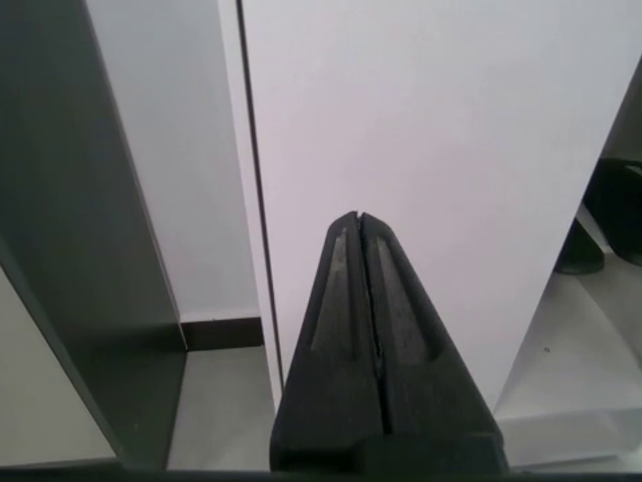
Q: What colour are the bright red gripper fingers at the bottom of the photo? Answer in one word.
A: Black
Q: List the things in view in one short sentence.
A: A large white panel, a dark grey upright panel, black gripper fingers, a pale floor and some black items on a white shelf are in view.
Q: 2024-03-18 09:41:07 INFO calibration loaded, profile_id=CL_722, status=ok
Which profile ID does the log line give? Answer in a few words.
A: The profile ID is CL_722.
Q: Estimate how far the point at 432,121 lies from the point at 633,214 in the physical scene. Give it in mm.
A: I get 331 mm.
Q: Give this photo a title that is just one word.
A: Cupboard
